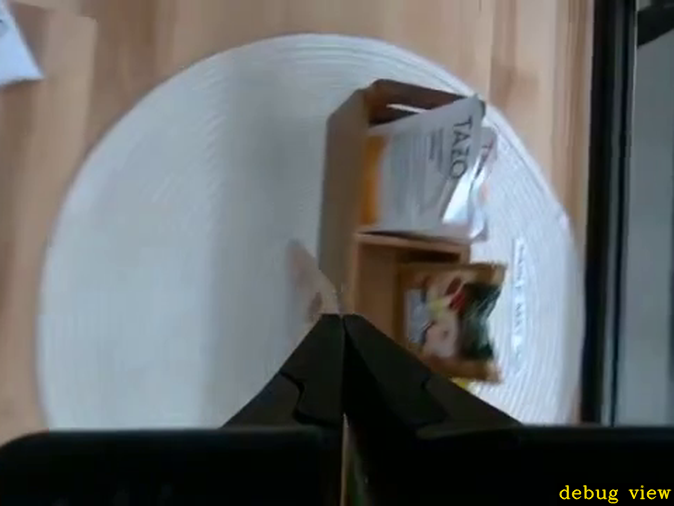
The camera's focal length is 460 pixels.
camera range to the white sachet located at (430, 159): 23.5 cm.
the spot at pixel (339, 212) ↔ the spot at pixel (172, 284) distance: 10.5 cm.
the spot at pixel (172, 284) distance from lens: 25.9 cm.
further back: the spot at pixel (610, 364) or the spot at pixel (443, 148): The spot at pixel (610, 364).
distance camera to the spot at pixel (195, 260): 26.4 cm.
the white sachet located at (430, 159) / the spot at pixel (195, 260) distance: 14.2 cm.
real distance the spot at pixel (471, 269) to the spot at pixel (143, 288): 18.2 cm.
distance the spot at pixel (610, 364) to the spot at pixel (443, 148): 23.6 cm.
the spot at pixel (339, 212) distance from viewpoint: 26.9 cm.
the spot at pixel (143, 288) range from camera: 25.4 cm.
